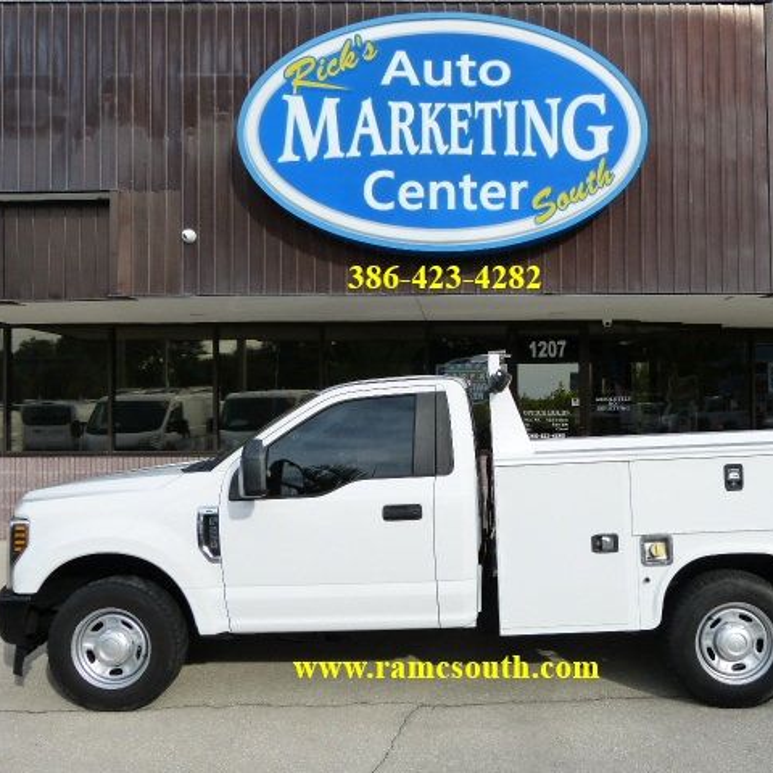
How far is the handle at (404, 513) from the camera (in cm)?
474.5
